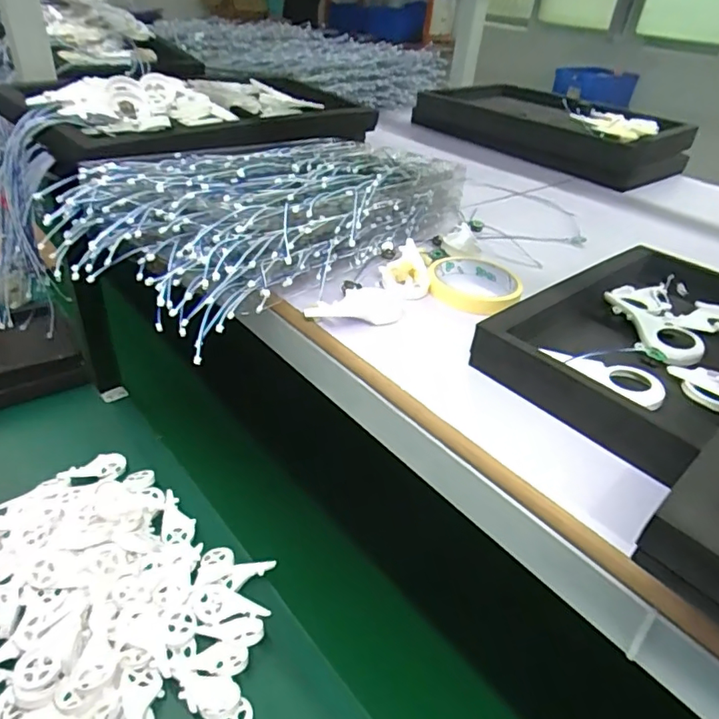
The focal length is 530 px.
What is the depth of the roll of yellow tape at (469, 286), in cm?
51.9
